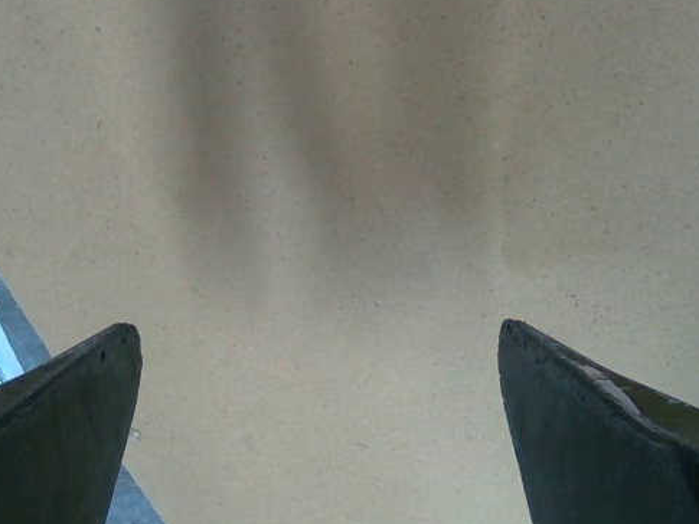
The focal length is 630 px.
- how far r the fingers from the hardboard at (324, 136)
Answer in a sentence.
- The hardboard at (324, 136) lies roughly 0.052 m from the fingertips.
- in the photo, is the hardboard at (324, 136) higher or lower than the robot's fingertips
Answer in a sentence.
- The hardboard at (324, 136) is higher in the photo.
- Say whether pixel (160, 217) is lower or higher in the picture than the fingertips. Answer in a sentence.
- In the picture, pixel (160, 217) appears higher than the fingertips.
